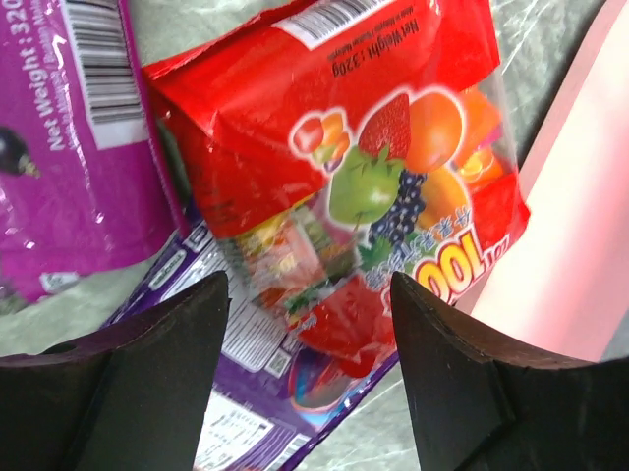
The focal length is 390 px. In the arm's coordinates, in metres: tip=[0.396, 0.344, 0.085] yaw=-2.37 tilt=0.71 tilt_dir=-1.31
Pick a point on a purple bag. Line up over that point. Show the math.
Purple bag: pixel (88, 201)
Spot straight below the gripper: (295, 267)
Error right in the picture ≈ -0.070 m
Error up in the picture ≈ 0.036 m
Picture right, in the arm's axes = (cos(yaw), sin(yaw)) = (cos(-2.37), sin(-2.37)) = (-0.717, -0.697)
Picture up, in the arm's axes = (-sin(yaw), cos(yaw)) = (0.697, -0.717)
Move = error right × picture right + error up × picture up = -0.070 × (-0.717, -0.697) + 0.036 × (0.697, -0.717) = (0.075, 0.023) m
Target = tip + move = (0.396, 0.344) + (0.075, 0.023) = (0.471, 0.367) m
Distance to move = √(0.075² + 0.023²) = 0.078 m
Lined up before moving (within 0.02 m)? 0.078 ≥ 0.02, so no
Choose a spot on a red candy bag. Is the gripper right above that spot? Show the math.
Red candy bag: pixel (339, 130)
Spot straight below the gripper: (295, 267)
Error right in the picture ≈ 0.015 m
Error up in the picture ≈ 0.057 m
Picture right, in the arm's axes = (cos(yaw), sin(yaw)) = (cos(-2.37), sin(-2.37)) = (-0.717, -0.697)
Picture up, in the arm's axes = (-sin(yaw), cos(yaw)) = (0.697, -0.717)
Move = error right × picture right + error up × picture up = 0.015 × (-0.717, -0.697) + 0.057 × (0.697, -0.717) = (0.029, -0.051) m
Target = tip + move = (0.396, 0.344) + (0.029, -0.051) = (0.425, 0.293) m
Distance to move = √(0.029² + (-0.051)²) = 0.059 m
Lined up (within 0.02 m)? 0.059 ≥ 0.02, so no
